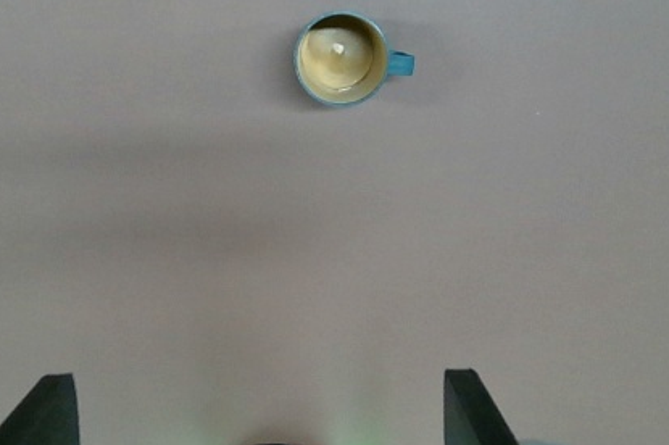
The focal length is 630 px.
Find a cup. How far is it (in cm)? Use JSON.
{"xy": [347, 60], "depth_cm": 61.9}
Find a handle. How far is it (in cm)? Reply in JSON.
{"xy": [400, 63], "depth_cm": 60.1}
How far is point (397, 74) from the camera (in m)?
0.623
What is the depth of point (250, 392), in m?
0.709
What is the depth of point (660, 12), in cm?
60.6
